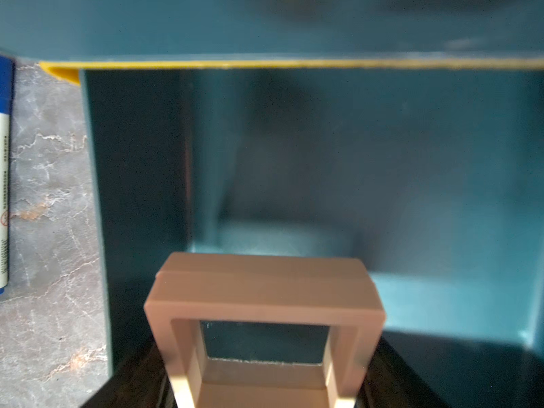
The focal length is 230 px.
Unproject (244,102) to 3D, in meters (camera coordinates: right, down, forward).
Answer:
(-0.015, -0.049, 0.117)

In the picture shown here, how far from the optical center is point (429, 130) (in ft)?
0.364

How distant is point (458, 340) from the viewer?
122mm

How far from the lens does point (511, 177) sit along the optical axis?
11.0 centimetres

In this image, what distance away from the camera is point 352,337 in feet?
0.203

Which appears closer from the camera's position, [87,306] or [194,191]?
[194,191]

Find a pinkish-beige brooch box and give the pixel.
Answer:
[265,303]

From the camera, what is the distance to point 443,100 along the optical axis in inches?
4.26

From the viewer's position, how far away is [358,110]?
113 mm

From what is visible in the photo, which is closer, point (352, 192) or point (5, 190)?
point (352, 192)

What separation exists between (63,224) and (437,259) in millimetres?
222

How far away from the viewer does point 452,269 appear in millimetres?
119

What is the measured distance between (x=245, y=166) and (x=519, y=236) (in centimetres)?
13.5

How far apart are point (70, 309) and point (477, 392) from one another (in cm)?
24.6

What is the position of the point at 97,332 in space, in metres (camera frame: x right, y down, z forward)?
(-0.118, 0.081, 0.150)

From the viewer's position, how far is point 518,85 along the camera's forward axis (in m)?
0.104

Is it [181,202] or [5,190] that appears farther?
[5,190]

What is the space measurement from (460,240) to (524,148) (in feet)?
0.152
